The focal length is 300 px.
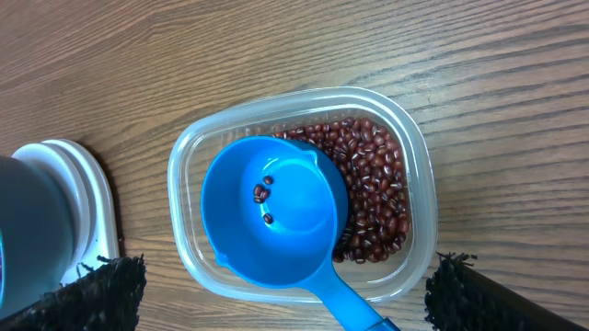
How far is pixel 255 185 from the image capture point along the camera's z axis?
0.21 meters

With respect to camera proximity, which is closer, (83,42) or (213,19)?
(213,19)

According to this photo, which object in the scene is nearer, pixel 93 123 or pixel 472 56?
pixel 472 56

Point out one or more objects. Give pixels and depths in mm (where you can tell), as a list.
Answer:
- little blue scoop [271, 207]: 215 mm
- clear tub [416, 138]

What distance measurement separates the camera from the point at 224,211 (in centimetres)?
19.7

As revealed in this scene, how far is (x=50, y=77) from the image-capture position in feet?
1.17

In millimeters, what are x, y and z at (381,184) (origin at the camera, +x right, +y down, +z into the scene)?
(54, 12, 179)

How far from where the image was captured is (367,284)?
0.16m

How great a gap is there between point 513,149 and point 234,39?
226 millimetres

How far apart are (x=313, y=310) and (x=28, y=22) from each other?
46.8cm

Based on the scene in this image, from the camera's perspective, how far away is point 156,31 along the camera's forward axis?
29.0cm

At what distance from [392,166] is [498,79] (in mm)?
92

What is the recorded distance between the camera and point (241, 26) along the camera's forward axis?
0.835 ft

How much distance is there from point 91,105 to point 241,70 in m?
0.20

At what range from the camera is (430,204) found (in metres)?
0.14

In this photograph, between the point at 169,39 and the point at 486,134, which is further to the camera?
the point at 169,39

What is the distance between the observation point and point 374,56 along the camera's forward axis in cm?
21.5

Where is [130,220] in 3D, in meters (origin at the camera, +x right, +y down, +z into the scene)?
(-0.173, 0.060, 0.317)
